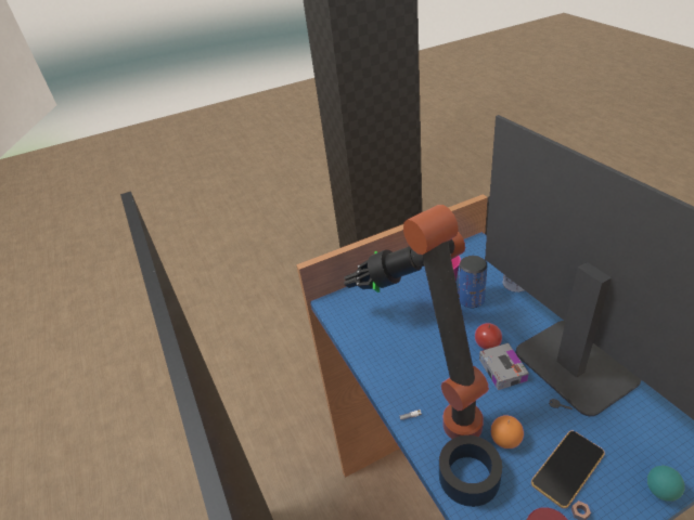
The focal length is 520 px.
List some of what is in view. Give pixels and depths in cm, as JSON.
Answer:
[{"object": "box", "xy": [503, 366], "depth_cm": 110.3}, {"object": "can", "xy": [472, 281], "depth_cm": 122.6}, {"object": "phone", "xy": [567, 469], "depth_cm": 93.5}]

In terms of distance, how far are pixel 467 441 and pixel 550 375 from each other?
0.27m

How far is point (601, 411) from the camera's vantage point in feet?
3.34

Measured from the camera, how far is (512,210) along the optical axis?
1099mm

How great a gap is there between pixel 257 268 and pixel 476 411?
6.846 feet

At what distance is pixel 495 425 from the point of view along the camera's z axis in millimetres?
980

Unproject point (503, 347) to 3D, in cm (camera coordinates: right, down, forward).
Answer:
(34.7, 19.3, 114.4)

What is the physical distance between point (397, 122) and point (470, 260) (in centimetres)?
124.4

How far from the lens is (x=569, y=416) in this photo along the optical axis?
1026 millimetres

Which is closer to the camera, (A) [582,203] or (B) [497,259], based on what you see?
(A) [582,203]

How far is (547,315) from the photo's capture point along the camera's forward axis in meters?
1.24

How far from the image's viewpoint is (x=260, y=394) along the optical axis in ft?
7.45

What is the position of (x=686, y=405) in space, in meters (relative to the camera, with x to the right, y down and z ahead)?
(0.589, 0.253, 0.880)

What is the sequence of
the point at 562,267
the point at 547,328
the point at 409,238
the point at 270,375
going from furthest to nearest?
the point at 270,375 > the point at 547,328 > the point at 562,267 > the point at 409,238

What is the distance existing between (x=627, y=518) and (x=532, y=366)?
0.33 m

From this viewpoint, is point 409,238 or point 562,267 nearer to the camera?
point 409,238

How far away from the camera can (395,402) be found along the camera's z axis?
1.10 metres

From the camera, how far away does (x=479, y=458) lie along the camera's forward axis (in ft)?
3.19
